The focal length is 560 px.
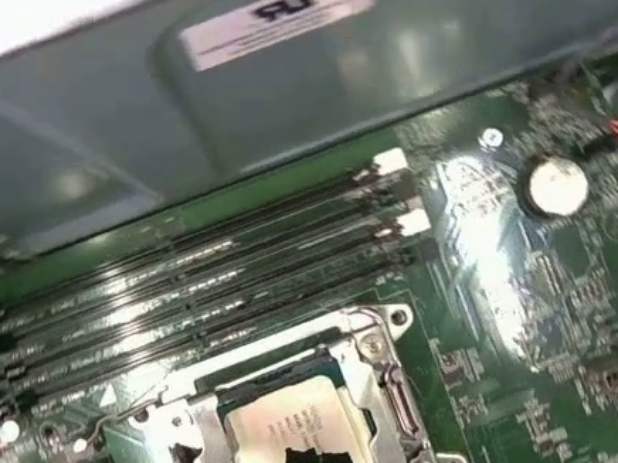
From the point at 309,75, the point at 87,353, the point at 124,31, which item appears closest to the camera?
the point at 124,31

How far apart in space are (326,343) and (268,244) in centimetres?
3.9

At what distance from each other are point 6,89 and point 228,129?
0.212 feet

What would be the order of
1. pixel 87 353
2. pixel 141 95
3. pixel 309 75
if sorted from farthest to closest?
pixel 87 353, pixel 309 75, pixel 141 95

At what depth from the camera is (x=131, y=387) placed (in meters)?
0.190

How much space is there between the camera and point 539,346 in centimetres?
19.9

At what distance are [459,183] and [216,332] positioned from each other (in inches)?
3.94

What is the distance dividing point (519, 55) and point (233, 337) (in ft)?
0.431

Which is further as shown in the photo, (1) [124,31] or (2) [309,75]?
(2) [309,75]

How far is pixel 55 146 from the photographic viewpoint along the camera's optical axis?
0.104 meters

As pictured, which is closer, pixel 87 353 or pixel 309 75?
pixel 309 75

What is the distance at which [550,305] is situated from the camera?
0.200m

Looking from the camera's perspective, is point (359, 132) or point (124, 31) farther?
point (359, 132)

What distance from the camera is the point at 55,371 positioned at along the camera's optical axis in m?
0.187

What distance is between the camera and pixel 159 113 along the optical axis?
0.107 m

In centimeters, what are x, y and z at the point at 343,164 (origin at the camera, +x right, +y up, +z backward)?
(1.2, 2.3, -19.7)

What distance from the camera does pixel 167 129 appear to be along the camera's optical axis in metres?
0.118

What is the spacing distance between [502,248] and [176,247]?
114 mm

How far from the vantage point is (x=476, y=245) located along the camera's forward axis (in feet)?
0.655

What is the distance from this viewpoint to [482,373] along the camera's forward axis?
19.7cm

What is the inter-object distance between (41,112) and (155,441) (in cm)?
13.7

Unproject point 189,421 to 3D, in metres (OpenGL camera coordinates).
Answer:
(-0.040, -0.064, -0.185)

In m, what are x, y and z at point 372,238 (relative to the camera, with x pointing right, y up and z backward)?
(0.021, -0.003, -0.194)
